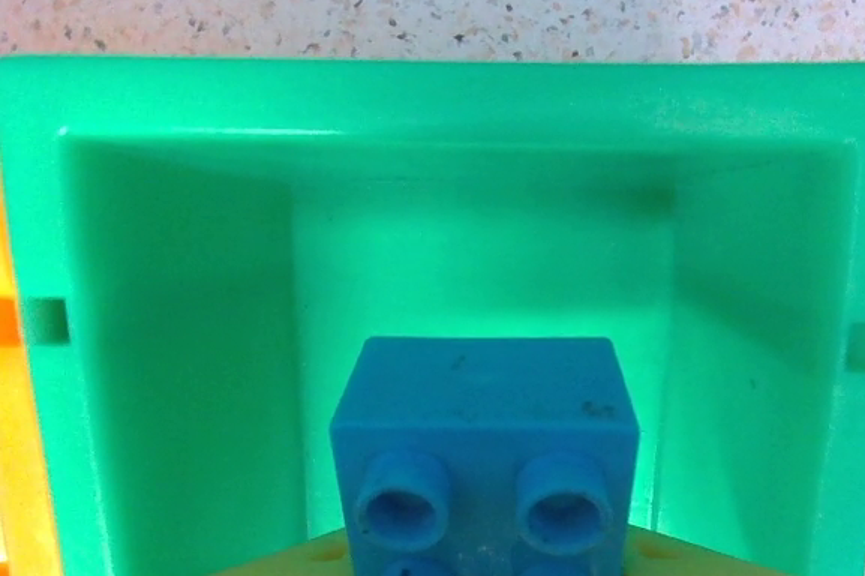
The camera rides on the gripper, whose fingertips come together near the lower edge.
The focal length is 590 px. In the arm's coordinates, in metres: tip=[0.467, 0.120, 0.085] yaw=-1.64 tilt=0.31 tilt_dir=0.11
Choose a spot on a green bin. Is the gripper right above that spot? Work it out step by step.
Green bin: at (182, 344)
Going straight down, the gripper lands at: (490, 551)
Gap right in the image ≈ -0.055 m
Gap up in the image ≈ 0.030 m
Image right, in the arm's axes = (cos(yaw), sin(yaw)) = (cos(-1.64), sin(-1.64)) = (-0.069, -0.998)
Image up, in the arm's axes = (-sin(yaw), cos(yaw)) = (0.998, -0.069)
Move = gap right * image right + gap up * image up = -0.055 * (-0.069, -0.998) + 0.030 * (0.998, -0.069) = (0.034, 0.053) m
New position = tip + move = (0.467, 0.120) + (0.034, 0.053) = (0.501, 0.173) m
Distance to move = sqrt(0.034^2 + 0.053^2) = 0.063 m
Lined up (within 0.02 m)? 0.063 >= 0.02, so no
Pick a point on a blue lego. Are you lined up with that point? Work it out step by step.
Blue lego: at (483, 419)
Going straight down, the gripper lands at: (490, 551)
Gap right in the image ≈ 0.001 m
Gap up in the image ≈ 0.030 m
Image right, in the arm's axes = (cos(yaw), sin(yaw)) = (cos(-1.64), sin(-1.64)) = (-0.069, -0.998)
Image up, in the arm's axes = (-sin(yaw), cos(yaw)) = (0.998, -0.069)
Move = gap right * image right + gap up * image up = 0.001 * (-0.069, -0.998) + 0.030 * (0.998, -0.069) = (0.030, -0.003) m
New position = tip + move = (0.467, 0.120) + (0.030, -0.003) = (0.497, 0.117) m
Distance to move = sqrt(0.030^2 + (-0.003)^2) = 0.030 m
Lined up (within 0.02 m)? 0.030 >= 0.02, so no
